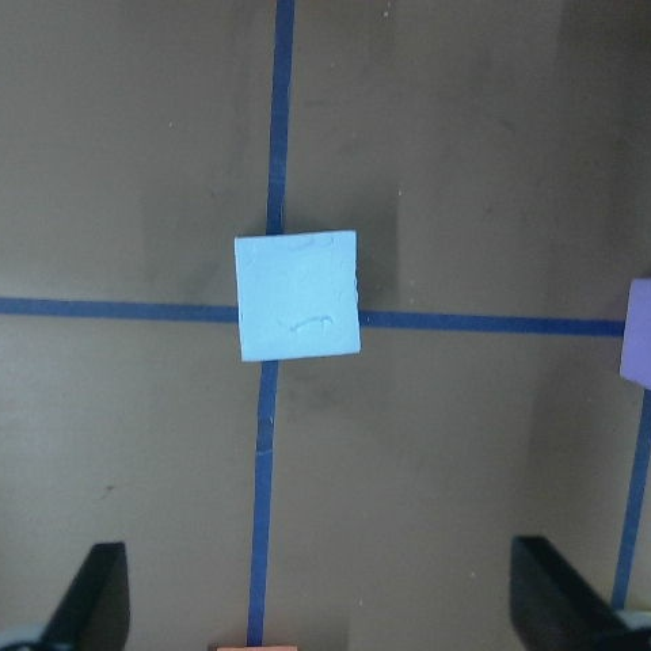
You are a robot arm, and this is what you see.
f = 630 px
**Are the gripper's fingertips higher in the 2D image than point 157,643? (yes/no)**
yes

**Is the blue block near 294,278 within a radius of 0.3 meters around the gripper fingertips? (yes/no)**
yes

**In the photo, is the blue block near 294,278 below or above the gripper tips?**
above

